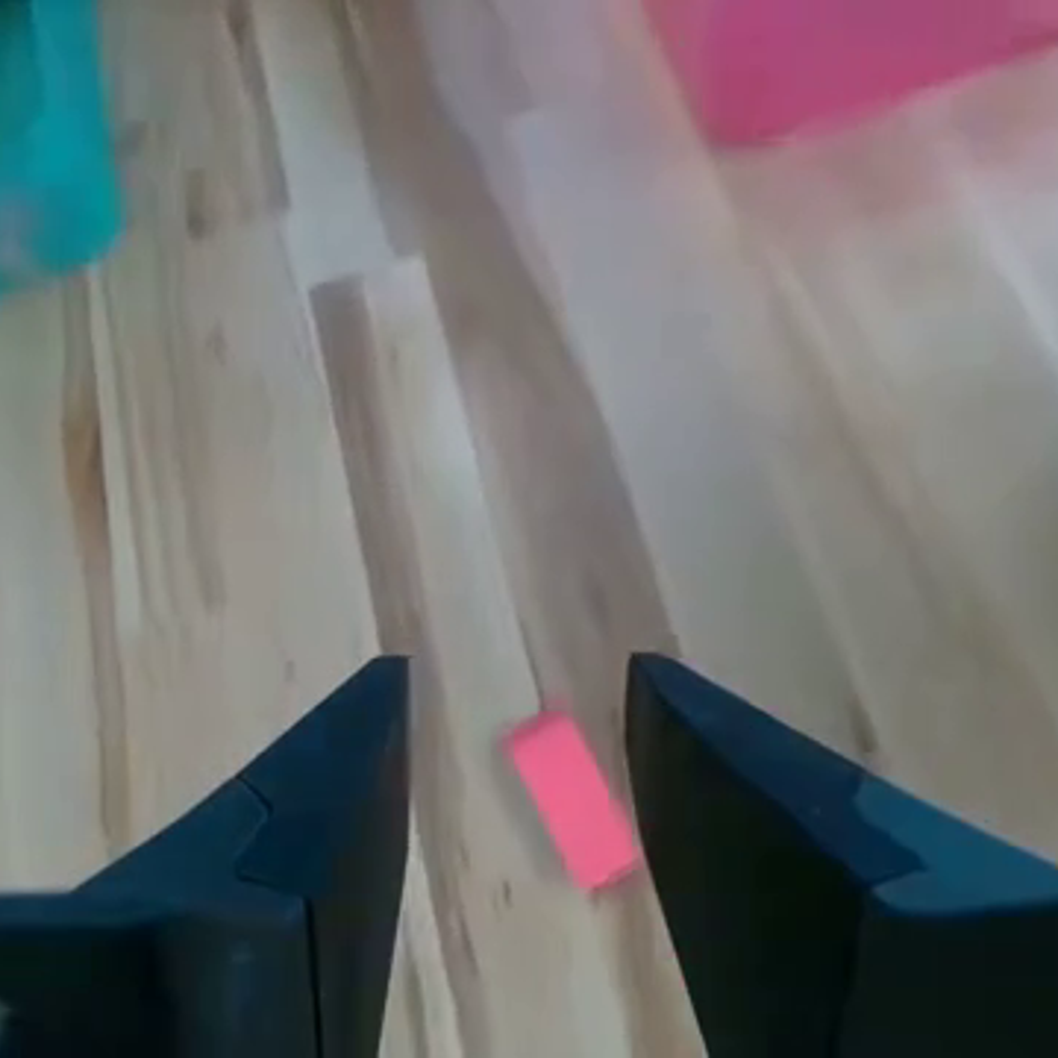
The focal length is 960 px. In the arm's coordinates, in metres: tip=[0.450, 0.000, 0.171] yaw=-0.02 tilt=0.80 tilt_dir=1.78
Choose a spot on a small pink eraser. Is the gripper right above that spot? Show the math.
Small pink eraser: pixel (568, 800)
Where the gripper would land: (622, 846)
Error right in the image ≈ -0.013 m
Error up in the image ≈ 0.013 m
Image right, in the arm's axes = (cos(yaw), sin(yaw)) = (cos(-0.02), sin(-0.02)) = (1.000, -0.020)
Image up, in the arm's axes = (-sin(yaw), cos(yaw)) = (0.020, 1.000)
Move = error right × image right + error up × image up = -0.013 × (1.000, -0.020) + 0.013 × (0.020, 1.000) = (-0.013, 0.013) m
Target = tip + move = (0.450, 0.000) + (-0.013, 0.013) = (0.437, 0.013) m
Distance to move = √((-0.013)² + 0.013²) = 0.018 m
Lined up (within 0.02 m)? 0.018 < 0.02, so yes
